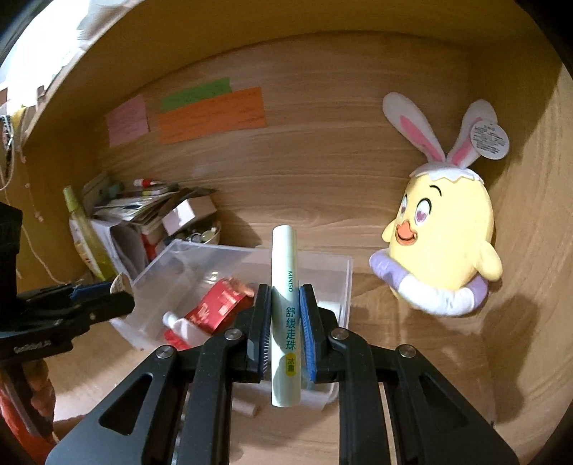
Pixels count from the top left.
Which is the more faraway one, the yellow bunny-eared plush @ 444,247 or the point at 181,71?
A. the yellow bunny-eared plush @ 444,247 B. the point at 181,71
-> B. the point at 181,71
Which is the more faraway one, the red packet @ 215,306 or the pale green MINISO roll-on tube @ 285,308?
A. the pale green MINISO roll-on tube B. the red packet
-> B. the red packet
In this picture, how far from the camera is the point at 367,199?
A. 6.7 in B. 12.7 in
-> B. 12.7 in
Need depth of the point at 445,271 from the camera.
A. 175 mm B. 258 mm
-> A. 175 mm
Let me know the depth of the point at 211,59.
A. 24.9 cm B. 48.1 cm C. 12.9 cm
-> A. 24.9 cm
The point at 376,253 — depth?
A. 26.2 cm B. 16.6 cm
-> A. 26.2 cm
